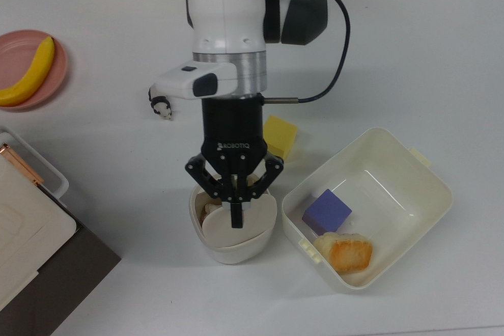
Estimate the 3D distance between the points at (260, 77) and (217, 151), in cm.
11.0
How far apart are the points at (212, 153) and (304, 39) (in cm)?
19.8
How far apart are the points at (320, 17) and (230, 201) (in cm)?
26.3
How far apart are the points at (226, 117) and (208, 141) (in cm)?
5.3
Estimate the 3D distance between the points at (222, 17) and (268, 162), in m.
0.186
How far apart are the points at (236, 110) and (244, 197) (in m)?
0.120
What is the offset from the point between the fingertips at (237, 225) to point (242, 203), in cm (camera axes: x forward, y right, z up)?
-1.7, 0.8, 3.1
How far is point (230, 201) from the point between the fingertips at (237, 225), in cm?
4.2
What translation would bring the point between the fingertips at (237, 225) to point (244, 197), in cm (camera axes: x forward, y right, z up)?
-2.5, 1.1, 4.0
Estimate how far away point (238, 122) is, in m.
0.528
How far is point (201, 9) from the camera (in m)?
0.494
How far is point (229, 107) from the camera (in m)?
0.523
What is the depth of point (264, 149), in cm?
56.3
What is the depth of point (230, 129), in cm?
53.0
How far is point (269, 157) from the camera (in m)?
0.571
